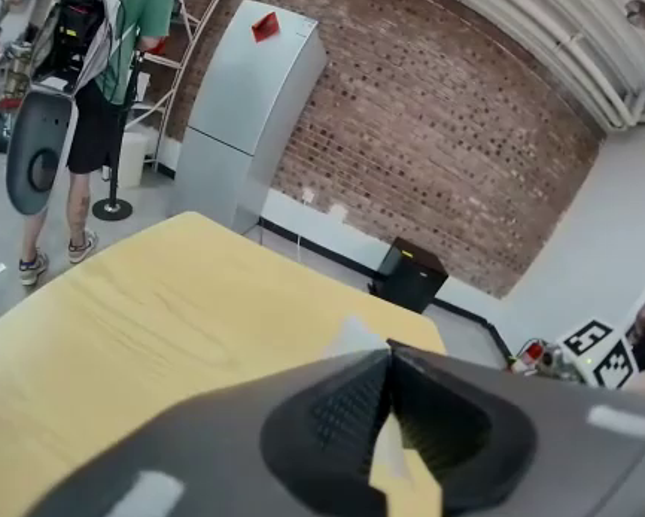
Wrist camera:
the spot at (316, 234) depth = 81 inches
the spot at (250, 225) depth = 77 inches
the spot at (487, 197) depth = 61 inches
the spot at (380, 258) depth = 79 inches
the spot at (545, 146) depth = 47 inches
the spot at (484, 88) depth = 47 inches
